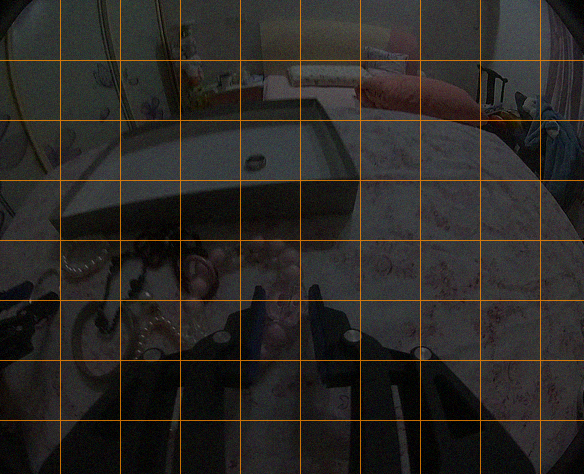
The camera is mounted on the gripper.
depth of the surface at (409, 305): 12.8 cm
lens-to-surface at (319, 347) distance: 7.2 cm
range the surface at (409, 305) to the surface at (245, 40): 230.1 cm
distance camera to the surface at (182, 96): 172.5 cm
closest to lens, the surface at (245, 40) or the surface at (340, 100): the surface at (340, 100)
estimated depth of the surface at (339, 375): 6.0 cm
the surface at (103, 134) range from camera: 93.7 cm
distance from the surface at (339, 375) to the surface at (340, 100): 151.8 cm
